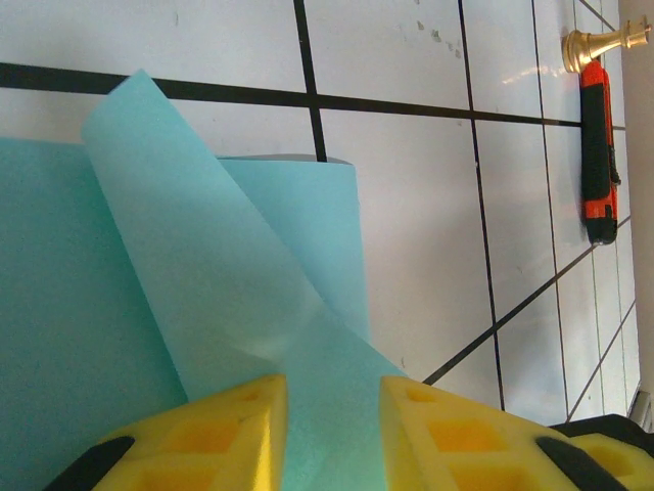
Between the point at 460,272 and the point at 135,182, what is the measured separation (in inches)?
5.30

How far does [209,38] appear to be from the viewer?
0.09m

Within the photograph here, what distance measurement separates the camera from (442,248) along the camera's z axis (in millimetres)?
161

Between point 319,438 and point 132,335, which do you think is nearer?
point 132,335

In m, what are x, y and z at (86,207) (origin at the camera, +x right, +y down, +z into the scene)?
(-0.043, -0.007, 0.072)

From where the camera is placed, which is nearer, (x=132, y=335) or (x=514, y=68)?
(x=132, y=335)

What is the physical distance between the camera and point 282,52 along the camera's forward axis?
0.10 meters

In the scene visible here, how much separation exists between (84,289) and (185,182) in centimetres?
2.7

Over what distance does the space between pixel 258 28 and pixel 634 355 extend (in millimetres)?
554

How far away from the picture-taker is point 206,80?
0.09 meters

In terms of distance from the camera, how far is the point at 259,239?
9.0cm

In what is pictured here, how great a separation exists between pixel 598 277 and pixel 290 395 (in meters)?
0.35

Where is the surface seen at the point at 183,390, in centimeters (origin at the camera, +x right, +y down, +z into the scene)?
(-3.0, 3.0, 8.4)

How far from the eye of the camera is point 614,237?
30.8cm

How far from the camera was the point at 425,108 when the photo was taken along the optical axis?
15.4 cm

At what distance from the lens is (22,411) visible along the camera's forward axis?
0.07 metres

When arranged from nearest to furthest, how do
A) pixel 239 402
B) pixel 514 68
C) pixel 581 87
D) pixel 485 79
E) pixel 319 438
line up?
1. pixel 239 402
2. pixel 319 438
3. pixel 485 79
4. pixel 514 68
5. pixel 581 87

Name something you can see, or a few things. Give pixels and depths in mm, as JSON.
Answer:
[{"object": "paper", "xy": [194, 266], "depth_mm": 81}, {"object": "orange-and-black knife", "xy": [599, 153], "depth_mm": 308}]
